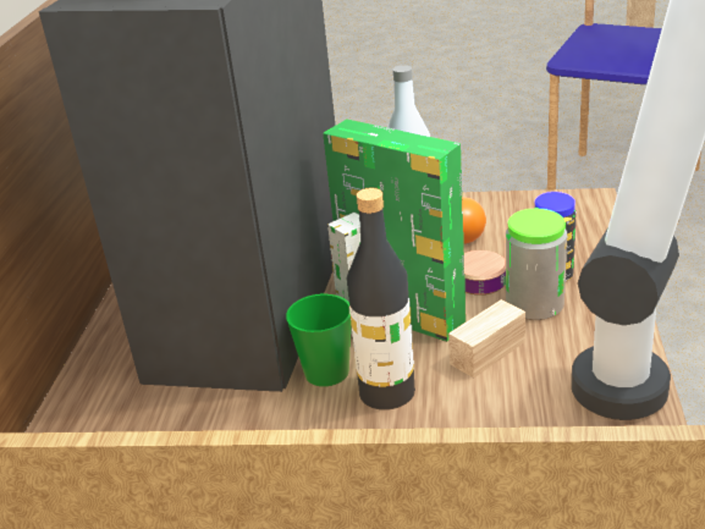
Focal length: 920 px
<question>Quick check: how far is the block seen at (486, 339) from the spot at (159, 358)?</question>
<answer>~0.4 m</answer>
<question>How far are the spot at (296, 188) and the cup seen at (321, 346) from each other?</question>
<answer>~0.2 m</answer>
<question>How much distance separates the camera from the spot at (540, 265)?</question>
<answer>~1.3 m</answer>
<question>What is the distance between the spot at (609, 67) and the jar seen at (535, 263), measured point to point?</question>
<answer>~1.5 m</answer>
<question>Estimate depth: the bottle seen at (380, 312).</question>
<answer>~1.1 m</answer>
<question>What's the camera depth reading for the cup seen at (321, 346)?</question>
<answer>~1.2 m</answer>
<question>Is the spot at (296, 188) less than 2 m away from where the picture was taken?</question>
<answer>yes</answer>
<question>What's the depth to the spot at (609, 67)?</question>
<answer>~2.6 m</answer>
